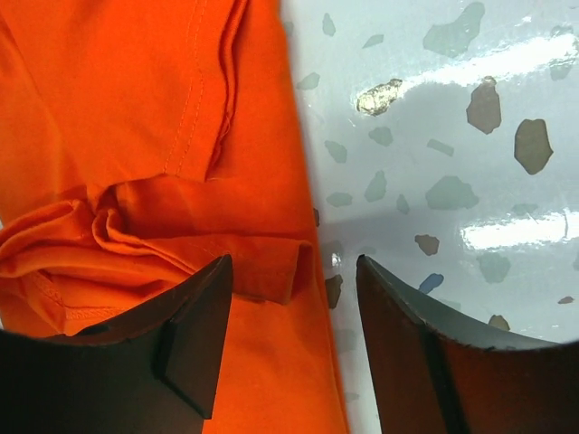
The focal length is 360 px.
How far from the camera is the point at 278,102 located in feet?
0.50

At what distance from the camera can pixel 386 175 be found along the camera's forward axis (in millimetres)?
152

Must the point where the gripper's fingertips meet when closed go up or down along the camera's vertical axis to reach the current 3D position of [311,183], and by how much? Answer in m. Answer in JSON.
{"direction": "up", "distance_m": 0.036}

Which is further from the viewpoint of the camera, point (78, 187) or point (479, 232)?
point (78, 187)

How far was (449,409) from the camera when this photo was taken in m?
0.06

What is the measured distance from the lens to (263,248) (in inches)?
6.28

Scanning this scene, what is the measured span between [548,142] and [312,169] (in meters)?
0.09

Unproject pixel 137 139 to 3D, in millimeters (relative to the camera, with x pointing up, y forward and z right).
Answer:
(40, 169, -76)

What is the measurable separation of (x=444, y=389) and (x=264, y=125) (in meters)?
0.12

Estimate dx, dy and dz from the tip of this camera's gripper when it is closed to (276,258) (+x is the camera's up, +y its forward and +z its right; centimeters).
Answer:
(0.2, 0.6, -0.7)

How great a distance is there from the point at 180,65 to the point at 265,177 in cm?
6.3

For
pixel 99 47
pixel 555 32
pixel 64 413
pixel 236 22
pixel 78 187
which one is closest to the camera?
pixel 64 413

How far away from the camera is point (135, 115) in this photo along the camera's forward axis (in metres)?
0.17

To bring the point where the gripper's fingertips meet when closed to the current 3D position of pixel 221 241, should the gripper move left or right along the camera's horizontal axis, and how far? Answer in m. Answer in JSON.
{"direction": "left", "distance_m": 0.034}

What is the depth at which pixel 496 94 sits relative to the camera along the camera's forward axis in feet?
0.43

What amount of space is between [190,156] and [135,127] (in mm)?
32

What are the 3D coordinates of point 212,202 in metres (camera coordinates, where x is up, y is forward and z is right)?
(0.010, 0.170, -0.040)

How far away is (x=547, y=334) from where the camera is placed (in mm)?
149

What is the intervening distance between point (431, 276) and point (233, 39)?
0.434 feet

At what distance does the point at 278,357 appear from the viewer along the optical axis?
178 millimetres

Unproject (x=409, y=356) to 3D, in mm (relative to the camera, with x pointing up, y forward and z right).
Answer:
(-31, 81, 26)

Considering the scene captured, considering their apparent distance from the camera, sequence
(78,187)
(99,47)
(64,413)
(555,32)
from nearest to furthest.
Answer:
(64,413), (555,32), (99,47), (78,187)

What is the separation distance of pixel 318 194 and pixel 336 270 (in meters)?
0.04

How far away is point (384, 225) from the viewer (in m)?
0.16

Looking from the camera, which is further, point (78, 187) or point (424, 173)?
point (78, 187)

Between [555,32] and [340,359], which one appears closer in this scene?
[555,32]

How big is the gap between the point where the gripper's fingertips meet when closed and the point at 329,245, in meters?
0.03
